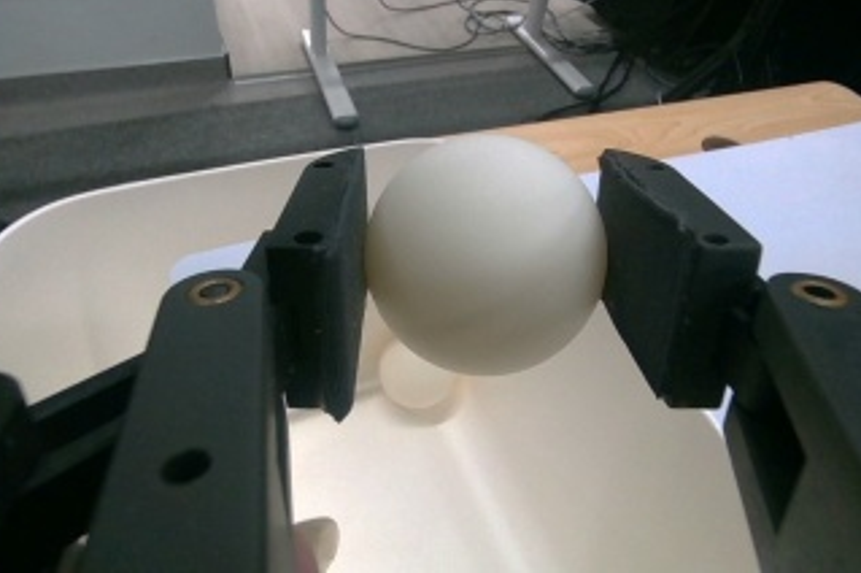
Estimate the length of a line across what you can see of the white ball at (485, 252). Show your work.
True size: about 4.5 cm
Endpoints: (485, 136), (485, 374)
Size in the image = 374 - 136 = 238 px
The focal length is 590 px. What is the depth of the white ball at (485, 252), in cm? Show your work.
Distance = focal length * true size / size in the image = 590 * 4.5 / 238 = 11.2 cm
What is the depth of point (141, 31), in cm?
159.6
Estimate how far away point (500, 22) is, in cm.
220.9
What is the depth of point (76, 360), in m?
0.224
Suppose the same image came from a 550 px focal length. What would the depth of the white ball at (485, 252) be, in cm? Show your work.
Distance = focal length * true size / size in the image = 550 * 4.5 / 238 = 10.4 cm
